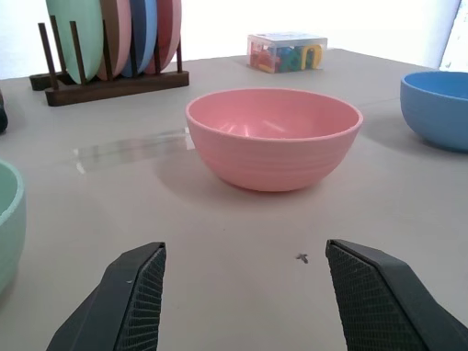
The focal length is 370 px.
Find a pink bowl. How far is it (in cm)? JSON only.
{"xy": [268, 140], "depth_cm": 23.1}
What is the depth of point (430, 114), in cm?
33.3
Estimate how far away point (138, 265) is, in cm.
8.1
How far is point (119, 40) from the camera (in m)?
0.474
